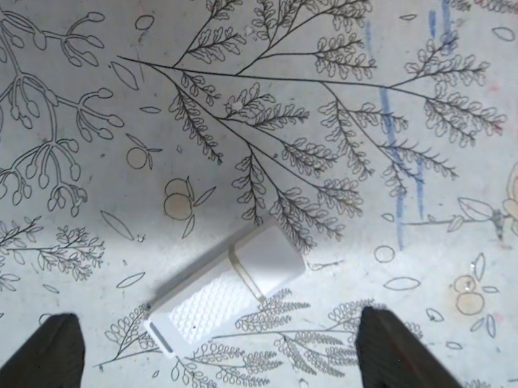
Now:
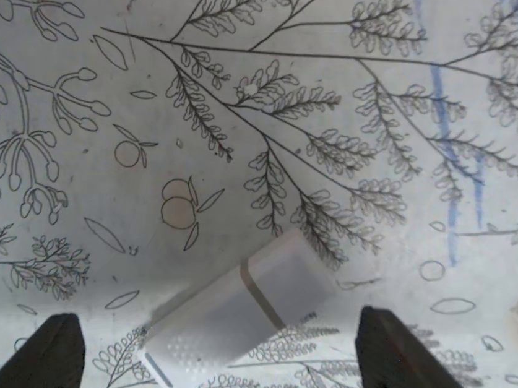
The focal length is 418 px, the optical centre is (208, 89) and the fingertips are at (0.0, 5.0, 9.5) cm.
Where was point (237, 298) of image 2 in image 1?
[226, 278]
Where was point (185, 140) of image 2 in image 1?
[184, 147]
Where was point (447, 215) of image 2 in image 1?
[395, 208]
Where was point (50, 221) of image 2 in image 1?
[72, 214]
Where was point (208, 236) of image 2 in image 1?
[202, 226]
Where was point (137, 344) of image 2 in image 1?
[143, 318]
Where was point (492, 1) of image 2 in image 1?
[426, 37]
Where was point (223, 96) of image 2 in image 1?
[214, 111]
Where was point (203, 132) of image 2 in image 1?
[199, 140]
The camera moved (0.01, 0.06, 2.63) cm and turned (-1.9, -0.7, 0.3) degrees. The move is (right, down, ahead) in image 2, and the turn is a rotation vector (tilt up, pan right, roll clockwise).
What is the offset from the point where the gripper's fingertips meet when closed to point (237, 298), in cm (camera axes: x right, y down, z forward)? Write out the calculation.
Same point in image 1: (226, 278)
Lens distortion: small
With the camera's turn undone = (226, 278) rotated by (1.9, 0.7, -0.3) degrees = (232, 262)
Parallax in y = 262 - 298 = -36 px
Pixels from centre = 262 - 89 = 173 px
Depth = (focal length * move down - pixels from centre * move ahead) / parallax = (418 * 0.06 - 173 * 2.63) / (-36) = (25.08 - 454.99) / (-36) = -429.91 / (-36) = 11.9 cm
Right of the camera ~ 0.8 cm
Down from the camera ~ 5.6 cm
From the fingertips = (right, down, depth) - fingertips = (0.8, 5.6, 11.9) - (0.0, 5.0, 9.5) = (0.8, 0.6, 2.4) cm
Between the fingers? no
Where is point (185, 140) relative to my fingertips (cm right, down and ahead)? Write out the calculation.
Same point in image 1: (184, 147)
Lens distortion: small
With the camera's turn undone = (184, 147) rotated by (1.9, 0.7, -0.3) degrees = (189, 133)
Parallax in y = 133 - 140 = -7 px, too small to triangulate
Depth by eye ~ 11.0 cm
Right of the camera = (x - centre x) * depth / focal length = (185 - 208) * 11.0 / 418 = -0.6 cm
Down from the camera = (y - centre y) * depth / focal length = (140 - 89) * 11.0 / 418 = 1.3 cm
From the fingertips = (right, down, depth) - fingertips = (-0.6, 1.3, 11.0) - (0.0, 5.0, 9.5) = (-0.6, -3.7, 1.5) cm
Between the fingers? no
